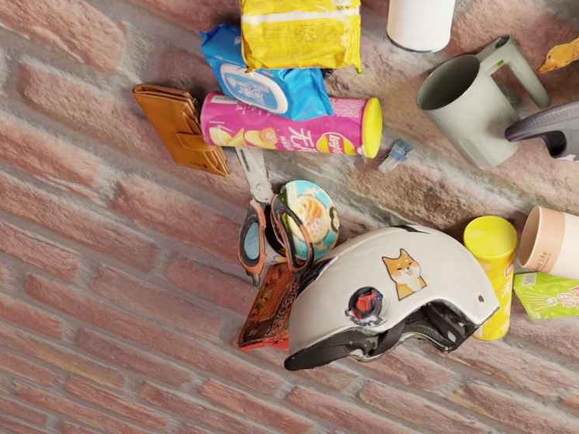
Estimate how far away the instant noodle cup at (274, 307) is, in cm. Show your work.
Opposite edges: (283, 262), (261, 347)
Actual span across the view ≈ 12.7 cm
Span in the image = √((283 - 261)² + (347 - 262)²) = 88 px
Focal length ≈ 720 px
Depth = focal length · actual span / span in the image = 720 · 12.7 / 88 = 103.9 cm
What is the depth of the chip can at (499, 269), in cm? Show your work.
Opposite edges: (489, 215), (489, 340)
Actual span across the view ≈ 17.8 cm
Span in the image = 340 - 215 = 125 px
Depth = focal length · actual span / span in the image = 720 · 17.8 / 125 = 102.5 cm
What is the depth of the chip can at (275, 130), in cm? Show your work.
Opposite edges: (200, 121), (382, 128)
Actual span across the view ≈ 22.1 cm
Span in the image = √((382 - 200)² + (128 - 121)²) = 182 px
Depth = focal length · actual span / span in the image = 720 · 22.1 / 182 = 87.4 cm
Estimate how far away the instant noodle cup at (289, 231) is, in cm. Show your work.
Opposite edges: (239, 232), (339, 231)
Actual span across the view ≈ 14.0 cm
Span in the image = √((339 - 239)² + (232 - 231)²) = 100 px
Depth = focal length · actual span / span in the image = 720 · 14.0 / 100 = 100.8 cm
